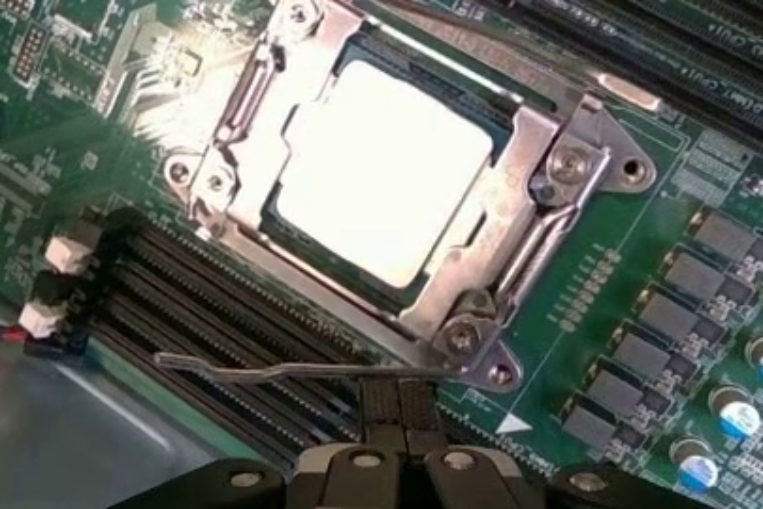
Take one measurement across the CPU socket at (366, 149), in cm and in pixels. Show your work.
True span ≈ 8.3 cm
Opposite edges: (241, 74), (549, 259)
Apparent span = √((549 - 241)² + (259 - 74)²) = 359 px
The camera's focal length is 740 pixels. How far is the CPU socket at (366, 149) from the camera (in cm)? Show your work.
Depth = focal length × true span / apparent span = 740 × 8.3 / 359 = 17.1 cm
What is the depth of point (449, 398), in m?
0.179
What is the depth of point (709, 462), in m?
0.156
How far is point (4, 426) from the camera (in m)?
0.178
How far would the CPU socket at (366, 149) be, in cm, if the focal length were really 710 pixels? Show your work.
Depth = focal length × true span / apparent span = 710 × 8.3 / 359 = 16.4 cm
